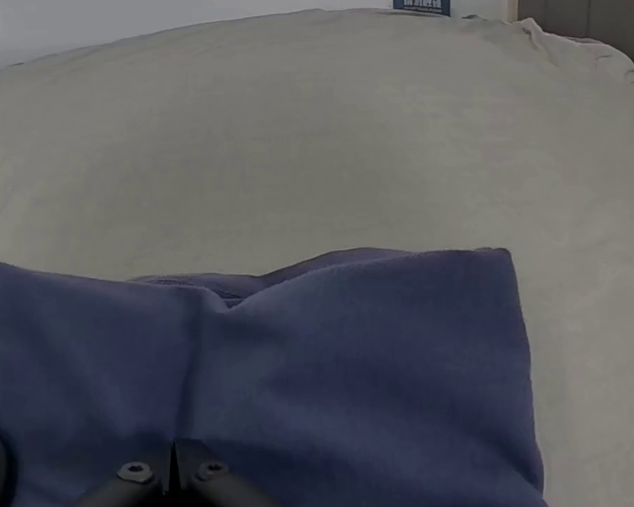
- In this picture, how far from the camera is the spot at pixel <187, 211>? (Unit: centimeters) Leave out the unit.
= 21.2
- The spot at pixel <403, 147> is how far from the camera? (Unit: centimeters) Leave out the unit.
= 28.1
- Is the spot at pixel <37, 45> nearer to the point the photo was taken from than the spot at pixel <211, 93>? Reply YES or NO.
= NO.
